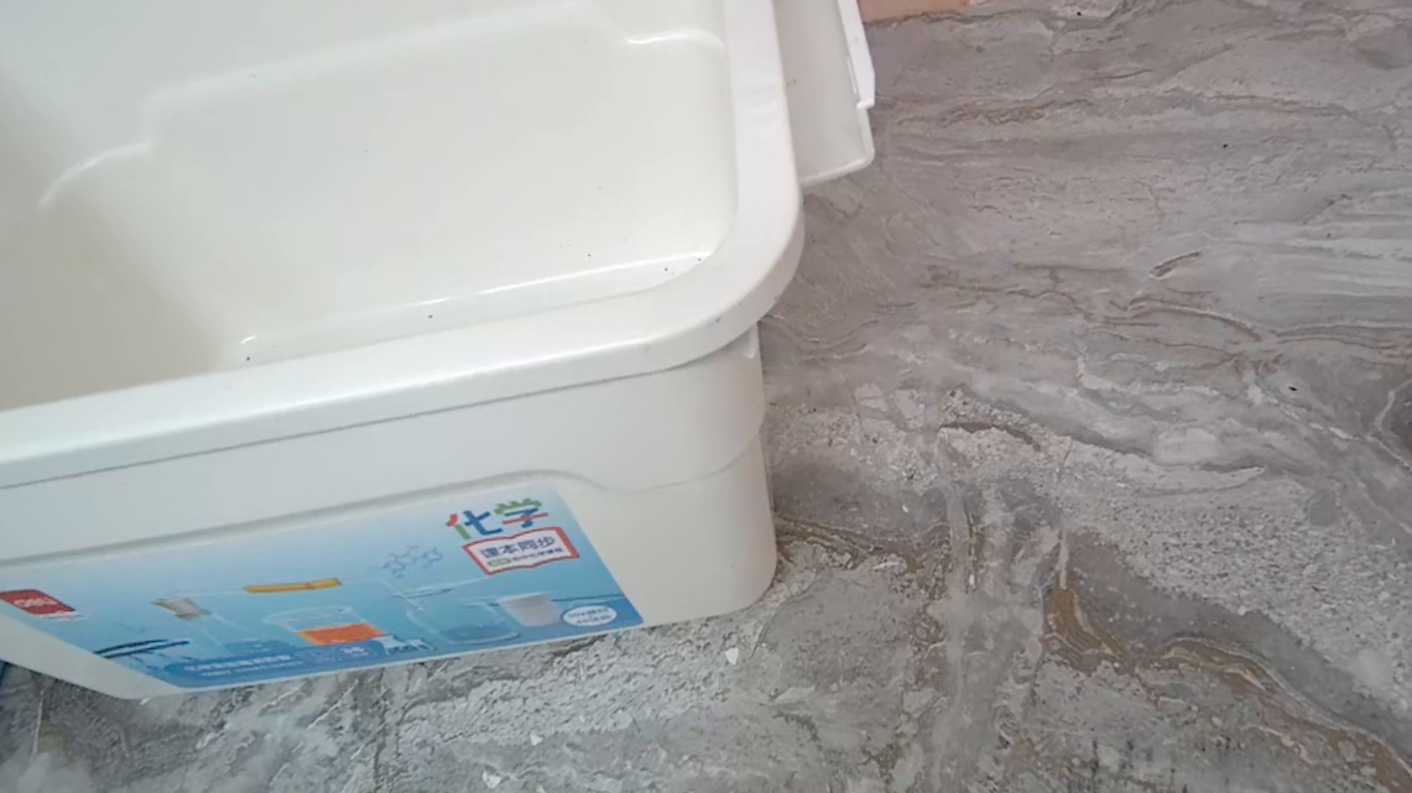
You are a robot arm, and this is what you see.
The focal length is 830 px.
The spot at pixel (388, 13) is 132 mm above the floor.
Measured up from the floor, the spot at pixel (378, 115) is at 97 mm.
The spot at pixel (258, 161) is 89 mm above the floor.
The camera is 285 mm above the floor.
